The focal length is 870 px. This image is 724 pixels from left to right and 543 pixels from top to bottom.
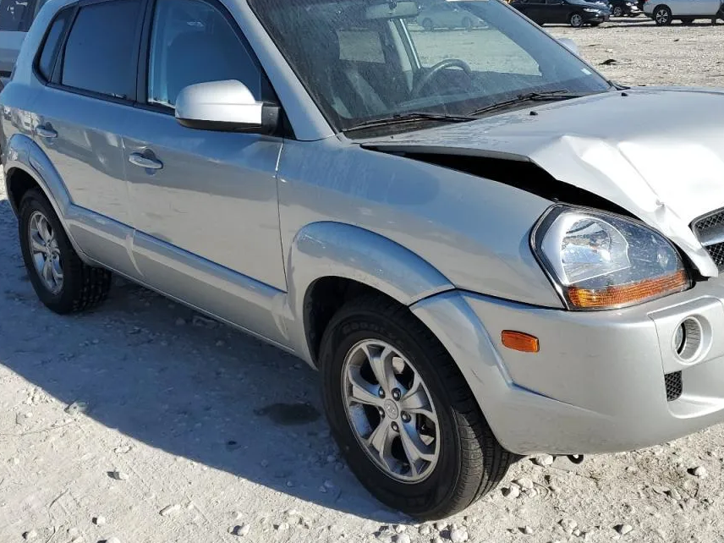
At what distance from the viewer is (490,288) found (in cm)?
251

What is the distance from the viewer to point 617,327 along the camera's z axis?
2.34 m

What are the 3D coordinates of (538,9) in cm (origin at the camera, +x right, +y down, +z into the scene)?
(677, -1006, 3288)

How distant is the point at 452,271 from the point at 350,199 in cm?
51

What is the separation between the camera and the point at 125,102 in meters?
4.16

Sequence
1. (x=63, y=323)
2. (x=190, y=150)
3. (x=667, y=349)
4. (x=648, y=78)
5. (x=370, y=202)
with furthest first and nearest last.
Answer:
1. (x=648, y=78)
2. (x=63, y=323)
3. (x=190, y=150)
4. (x=370, y=202)
5. (x=667, y=349)

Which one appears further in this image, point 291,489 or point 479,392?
point 291,489

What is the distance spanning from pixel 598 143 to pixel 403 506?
1.40m

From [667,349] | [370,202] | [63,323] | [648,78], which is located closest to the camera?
[667,349]

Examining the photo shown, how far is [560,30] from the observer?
104ft

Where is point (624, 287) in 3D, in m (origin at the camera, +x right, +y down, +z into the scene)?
(0.74, 0.05, 2.43)

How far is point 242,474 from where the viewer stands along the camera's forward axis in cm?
344

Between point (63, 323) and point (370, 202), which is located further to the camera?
point (63, 323)

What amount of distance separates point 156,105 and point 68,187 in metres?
1.03

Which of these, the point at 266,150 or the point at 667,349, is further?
the point at 266,150

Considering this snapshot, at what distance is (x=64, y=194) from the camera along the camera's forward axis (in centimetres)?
475

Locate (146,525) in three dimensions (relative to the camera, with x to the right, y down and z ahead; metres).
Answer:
(-0.76, 0.89, 3.17)

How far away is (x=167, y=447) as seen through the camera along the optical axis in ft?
12.1

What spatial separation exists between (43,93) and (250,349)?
6.06 feet

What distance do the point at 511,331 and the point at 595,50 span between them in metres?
20.5

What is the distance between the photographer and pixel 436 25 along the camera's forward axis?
3884 mm

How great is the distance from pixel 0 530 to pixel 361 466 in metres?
1.30

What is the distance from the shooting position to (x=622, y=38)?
25403 millimetres
